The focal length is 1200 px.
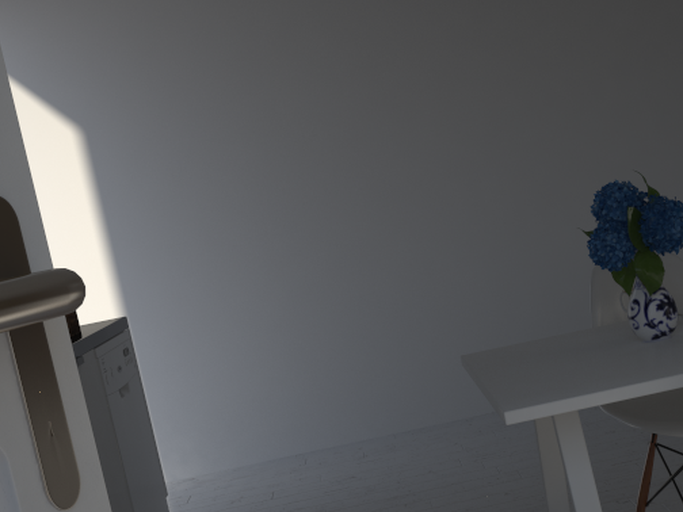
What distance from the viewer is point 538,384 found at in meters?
2.34

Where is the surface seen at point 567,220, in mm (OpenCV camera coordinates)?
(1042, -168, 5498)

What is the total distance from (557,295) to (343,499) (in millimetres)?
1591

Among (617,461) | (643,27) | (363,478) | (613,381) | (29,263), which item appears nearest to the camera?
(29,263)

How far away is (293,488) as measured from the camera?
487cm

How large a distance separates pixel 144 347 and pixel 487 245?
1622 mm

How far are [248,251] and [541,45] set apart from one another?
1625 millimetres

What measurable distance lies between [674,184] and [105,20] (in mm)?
2661

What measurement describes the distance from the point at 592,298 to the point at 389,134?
250cm

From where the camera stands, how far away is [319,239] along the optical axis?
5503 mm

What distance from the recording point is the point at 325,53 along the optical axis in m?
5.47

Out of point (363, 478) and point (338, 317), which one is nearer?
point (363, 478)

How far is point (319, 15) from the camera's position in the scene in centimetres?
546

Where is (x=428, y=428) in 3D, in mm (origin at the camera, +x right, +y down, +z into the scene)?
(401, 795, 5483)

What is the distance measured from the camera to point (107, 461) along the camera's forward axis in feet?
12.2

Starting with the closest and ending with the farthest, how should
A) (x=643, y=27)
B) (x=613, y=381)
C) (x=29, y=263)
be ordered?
(x=29, y=263) → (x=613, y=381) → (x=643, y=27)

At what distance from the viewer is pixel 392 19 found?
5459mm

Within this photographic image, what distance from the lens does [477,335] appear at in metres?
5.52

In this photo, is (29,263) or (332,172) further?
(332,172)

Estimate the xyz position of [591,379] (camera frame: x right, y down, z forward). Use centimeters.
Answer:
(48, 24, 226)

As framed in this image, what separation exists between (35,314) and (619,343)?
203cm

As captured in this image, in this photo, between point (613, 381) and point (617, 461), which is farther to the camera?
point (617, 461)

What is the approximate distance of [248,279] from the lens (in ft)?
18.1
